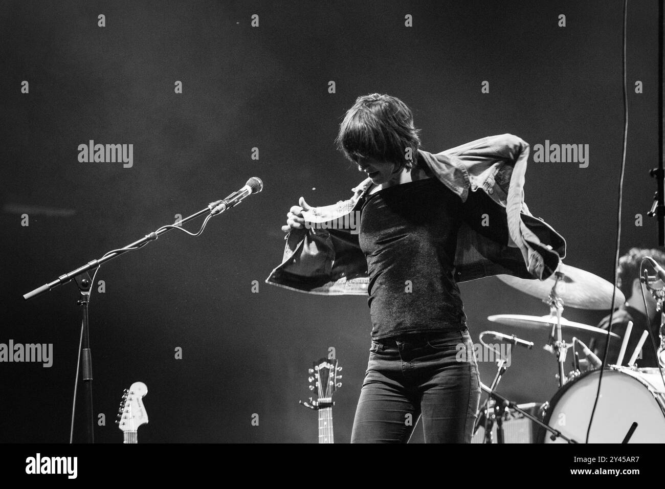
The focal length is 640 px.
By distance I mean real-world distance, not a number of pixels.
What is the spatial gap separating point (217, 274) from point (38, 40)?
1582 mm

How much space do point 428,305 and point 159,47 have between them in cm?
210

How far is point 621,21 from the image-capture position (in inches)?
130

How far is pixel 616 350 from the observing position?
3.26 meters

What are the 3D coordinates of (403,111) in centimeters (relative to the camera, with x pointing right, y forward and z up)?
(27, 249, 52)

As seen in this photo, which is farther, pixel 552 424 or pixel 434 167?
pixel 552 424

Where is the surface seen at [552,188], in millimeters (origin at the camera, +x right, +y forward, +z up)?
(1120, 3281, 286)

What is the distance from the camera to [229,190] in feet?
11.1

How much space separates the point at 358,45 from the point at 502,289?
148 centimetres

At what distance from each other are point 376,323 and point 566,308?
140 centimetres

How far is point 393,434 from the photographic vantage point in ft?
7.39

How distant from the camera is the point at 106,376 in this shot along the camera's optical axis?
130 inches

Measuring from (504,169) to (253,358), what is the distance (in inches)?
62.5

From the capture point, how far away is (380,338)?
2.32 m

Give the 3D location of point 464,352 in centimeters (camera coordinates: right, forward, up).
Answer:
(46, 224, -38)

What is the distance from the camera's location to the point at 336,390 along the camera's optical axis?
3279mm

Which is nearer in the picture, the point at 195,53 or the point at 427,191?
the point at 427,191

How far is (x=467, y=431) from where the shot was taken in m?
2.23

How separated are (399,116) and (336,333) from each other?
131cm

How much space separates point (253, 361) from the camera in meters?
3.35

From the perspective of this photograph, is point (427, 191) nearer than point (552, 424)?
Yes
